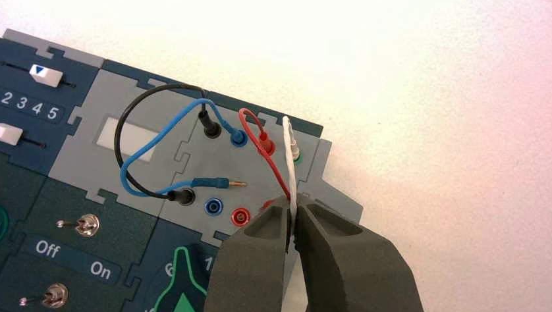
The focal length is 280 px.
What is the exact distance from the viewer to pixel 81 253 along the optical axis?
8.22 inches

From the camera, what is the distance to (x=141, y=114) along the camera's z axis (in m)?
0.23

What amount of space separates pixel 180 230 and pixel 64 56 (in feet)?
0.61

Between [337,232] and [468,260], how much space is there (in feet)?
0.88

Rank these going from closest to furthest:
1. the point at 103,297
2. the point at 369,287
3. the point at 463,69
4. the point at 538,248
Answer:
the point at 369,287, the point at 103,297, the point at 538,248, the point at 463,69

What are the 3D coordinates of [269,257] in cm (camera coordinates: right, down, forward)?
(-0.2, 2.7, 7.4)

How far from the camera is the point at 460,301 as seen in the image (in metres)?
0.27

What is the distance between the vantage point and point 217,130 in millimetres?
222

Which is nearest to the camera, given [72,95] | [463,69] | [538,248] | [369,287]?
[369,287]

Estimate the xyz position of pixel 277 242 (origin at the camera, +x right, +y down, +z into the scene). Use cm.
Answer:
(0.0, 2.6, 8.3)

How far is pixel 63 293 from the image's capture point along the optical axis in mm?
203

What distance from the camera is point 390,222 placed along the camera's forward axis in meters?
0.29

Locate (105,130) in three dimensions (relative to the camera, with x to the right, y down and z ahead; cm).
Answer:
(-14.0, -2.1, 22.7)

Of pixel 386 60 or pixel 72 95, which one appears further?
pixel 386 60

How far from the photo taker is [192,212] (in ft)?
0.70

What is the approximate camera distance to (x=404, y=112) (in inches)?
12.35

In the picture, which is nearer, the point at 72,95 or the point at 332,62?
the point at 72,95

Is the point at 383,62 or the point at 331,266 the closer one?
the point at 331,266

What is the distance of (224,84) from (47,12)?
25.0 centimetres

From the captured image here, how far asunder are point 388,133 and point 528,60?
0.19m

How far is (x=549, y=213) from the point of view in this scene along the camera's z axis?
0.29 metres
